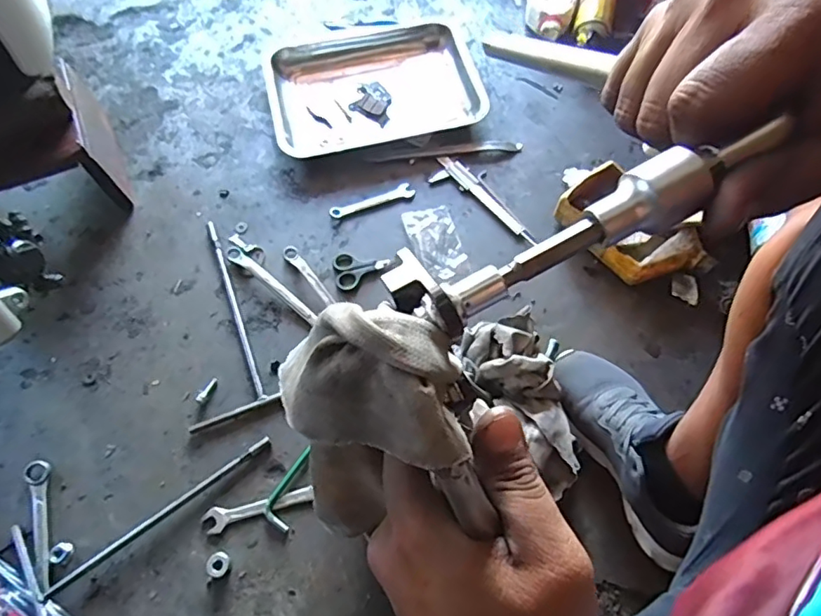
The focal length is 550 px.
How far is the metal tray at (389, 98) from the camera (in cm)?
96.0
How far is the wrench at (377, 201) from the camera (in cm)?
86.7
